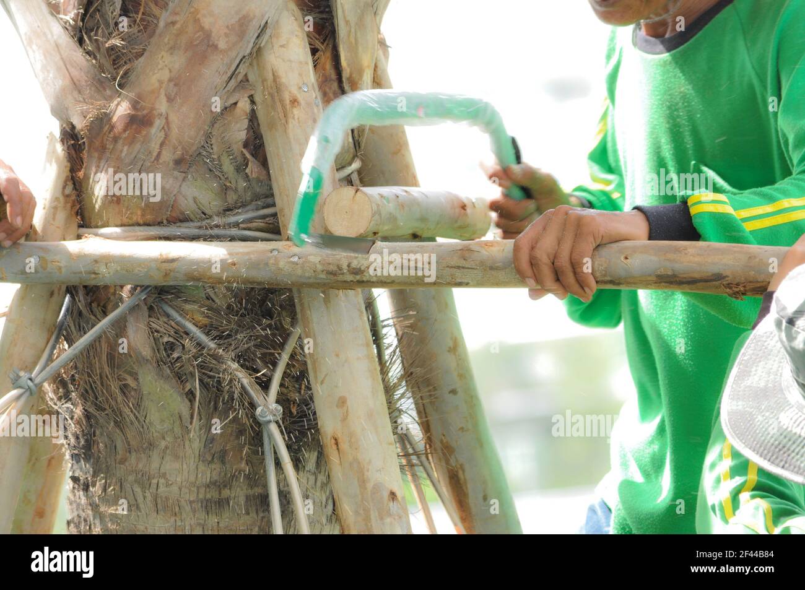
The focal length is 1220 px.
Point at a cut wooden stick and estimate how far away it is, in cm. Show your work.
Pixel: (404, 212)
Opposite edges: (322, 209), (491, 217)
Span in pixels = sqrt((491 - 322)**2 + (217 - 209)**2) = 169 px
Physical span ~ 17.8 cm
Depth = focal length * physical span / span in pixels = 1220 * 17.8 / 169 = 128.5 cm
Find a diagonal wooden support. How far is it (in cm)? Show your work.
Pixel: (442, 363)
Opposite edges: (378, 54), (487, 530)
Span in pixels = sqrt((487 - 378)**2 + (530 - 54)**2) = 488 px
Physical span ~ 61.4 cm
Depth = focal length * physical span / span in pixels = 1220 * 61.4 / 488 = 153.5 cm
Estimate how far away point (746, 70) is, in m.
1.321
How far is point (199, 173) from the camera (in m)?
1.370
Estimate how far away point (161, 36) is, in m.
1.322
